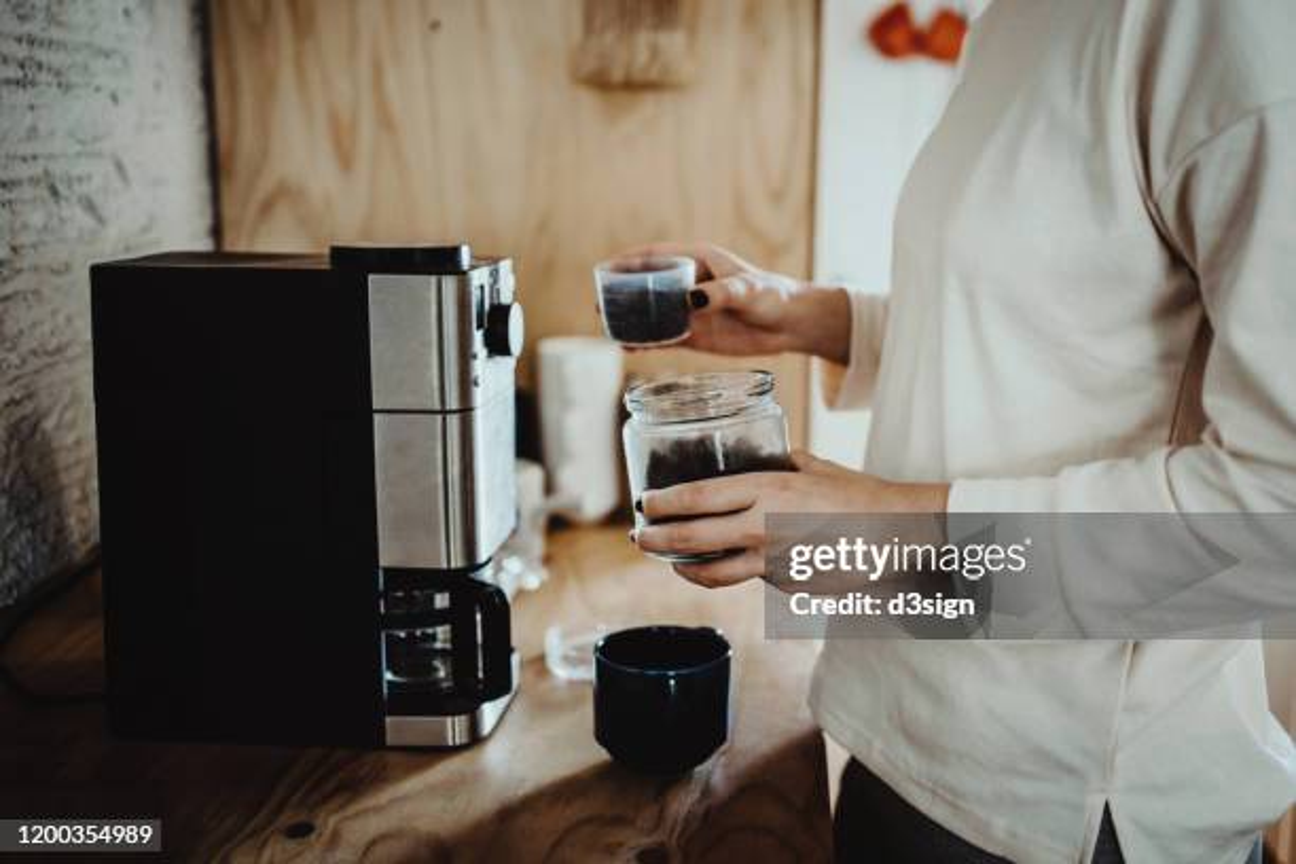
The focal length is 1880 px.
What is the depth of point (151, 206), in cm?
164.0
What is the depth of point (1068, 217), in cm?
104.0
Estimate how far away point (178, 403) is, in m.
1.214
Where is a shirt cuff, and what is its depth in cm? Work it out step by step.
Location: (862, 356)
Edge pixels: (839, 409), (875, 295)
Size in pixels = sqrt((875 - 839)^2 + (409 - 295)^2) = 120 px
Physical size ≈ 8.8 cm
Distance from the camera = focal length * physical size / size in pixels = 1880 * 8.8 / 120 = 137.9 cm
